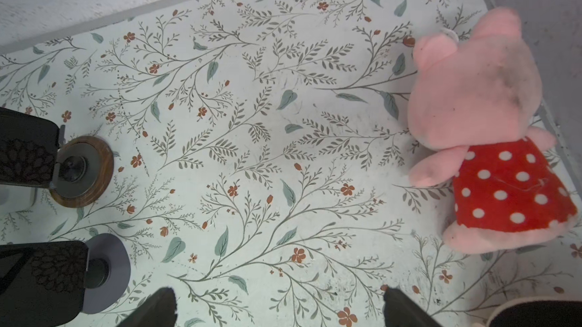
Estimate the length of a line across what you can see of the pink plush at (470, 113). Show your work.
Actual span ≈ 18.1 cm
Edges: (449, 37), (507, 248)
Span in pixels = sqrt((507 - 449)^2 + (248 - 37)^2) = 219 px
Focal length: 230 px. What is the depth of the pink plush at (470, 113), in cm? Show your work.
Distance = focal length * actual span / span in pixels = 230 * 18.1 / 219 = 19.0 cm
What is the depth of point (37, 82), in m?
0.354
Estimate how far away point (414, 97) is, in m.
0.229
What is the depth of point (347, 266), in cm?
24.5
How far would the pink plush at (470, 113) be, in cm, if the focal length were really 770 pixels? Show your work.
Distance = focal length * actual span / span in pixels = 770 * 18.1 / 219 = 63.6 cm
